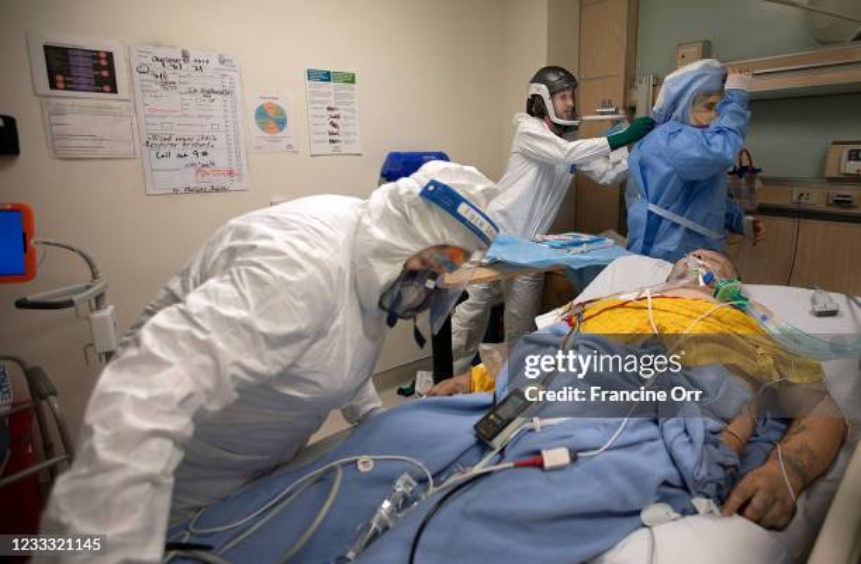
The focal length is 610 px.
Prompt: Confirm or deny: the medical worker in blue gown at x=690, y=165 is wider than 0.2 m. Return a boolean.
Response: True

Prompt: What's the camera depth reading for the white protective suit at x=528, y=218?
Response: 2.49 m.

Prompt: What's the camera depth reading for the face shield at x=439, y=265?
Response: 1.15 m.

